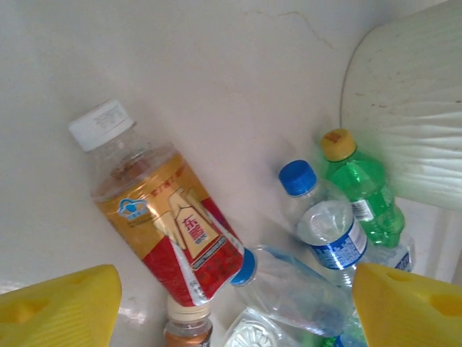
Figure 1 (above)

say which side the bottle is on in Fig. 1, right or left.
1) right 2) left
1) right
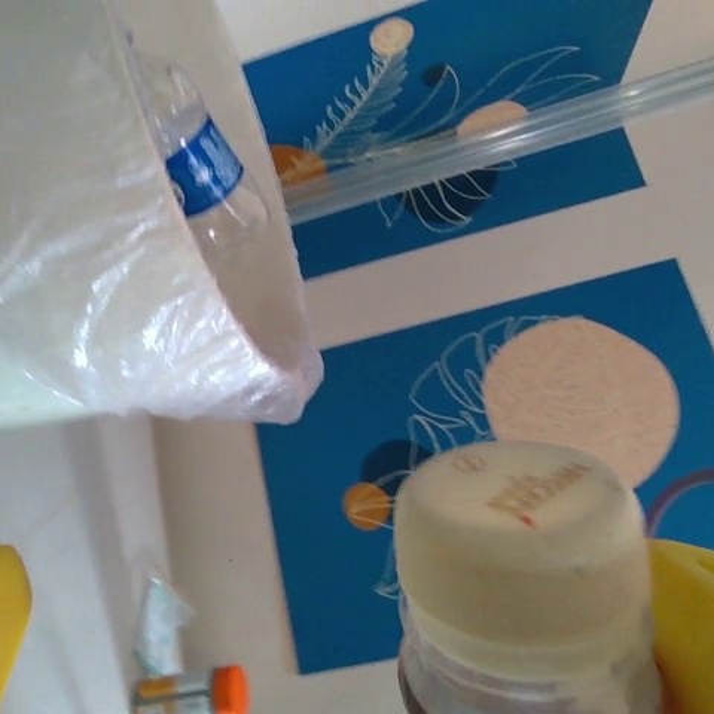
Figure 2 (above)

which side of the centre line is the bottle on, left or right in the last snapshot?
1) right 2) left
2) left
